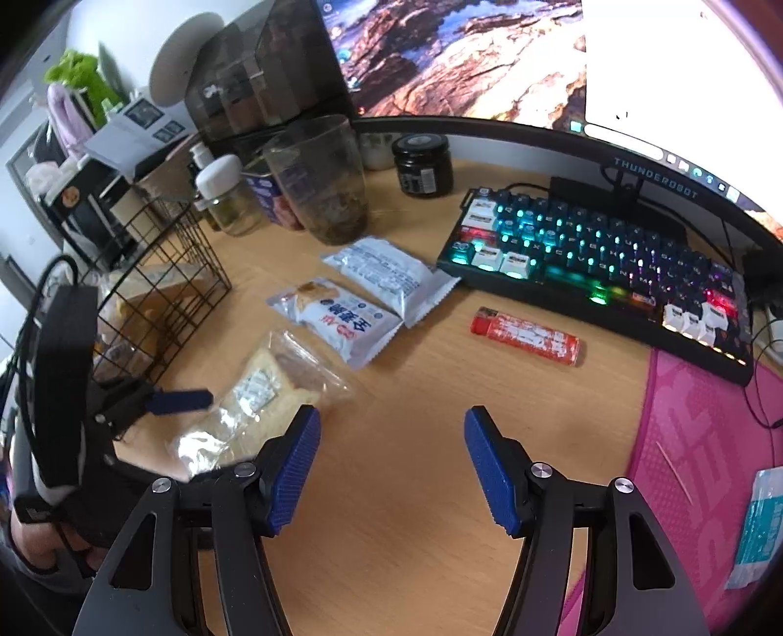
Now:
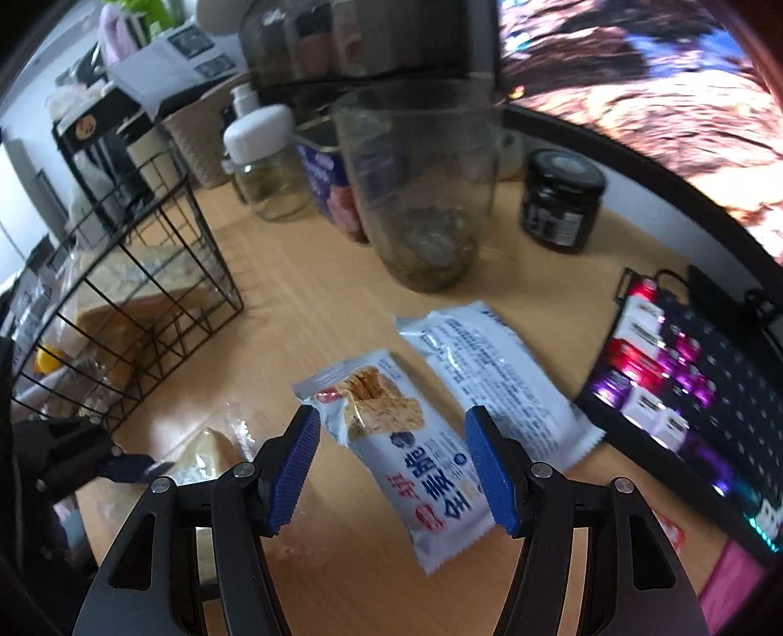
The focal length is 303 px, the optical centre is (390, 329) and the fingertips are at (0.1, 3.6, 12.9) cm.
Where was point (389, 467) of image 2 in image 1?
[320, 314]
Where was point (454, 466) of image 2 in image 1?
[358, 308]
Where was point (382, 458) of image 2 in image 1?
[315, 312]
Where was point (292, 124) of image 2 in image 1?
[241, 165]
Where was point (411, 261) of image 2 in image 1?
[325, 225]
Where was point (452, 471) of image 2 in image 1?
[357, 310]
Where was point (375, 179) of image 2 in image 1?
[297, 187]
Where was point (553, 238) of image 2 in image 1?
[421, 190]
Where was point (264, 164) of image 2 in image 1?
[226, 196]
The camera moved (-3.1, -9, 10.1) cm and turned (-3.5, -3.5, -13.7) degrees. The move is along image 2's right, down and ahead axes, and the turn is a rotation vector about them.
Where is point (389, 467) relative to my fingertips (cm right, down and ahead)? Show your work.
Match in image 1: (320, 314)
Lens distortion: small
With the camera's turn undone = (320, 314) rotated by (3.5, 3.5, 13.7) degrees = (346, 282)
Parallax in y = 282 - 467 = -185 px
Pixels from centre = 282 - 329 = -47 px
Depth = (focal length * move down - pixels from centre * move ahead) / parallax = (303 * (-9) - (-47) * 10.1) / (-185) = (-2727 - (-474.7)) / (-185) = -2252.3 / (-185) = 12.2 cm
Right of the camera ≈ 0.0 cm
Down from the camera ≈ 6.0 cm
From the fingertips = (right, down, depth) - fingertips = (0.0, 6.0, 12.2) - (0.1, 3.6, 12.9) = (-0.1, 2.4, -0.7) cm
Would closing now pinch that exact spot? no
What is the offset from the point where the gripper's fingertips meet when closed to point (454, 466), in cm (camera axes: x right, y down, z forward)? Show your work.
Match in image 1: (358, 308)
Lens distortion: too large to triangulate
Depth by eye ≈ 11.7 cm
Right of the camera ≈ 2.7 cm
Down from the camera ≈ 5.8 cm
From the fingertips = (right, down, depth) - fingertips = (2.7, 5.8, 11.7) - (0.1, 3.6, 12.9) = (2.6, 2.2, -1.2) cm
Would closing now pinch that exact spot? maybe
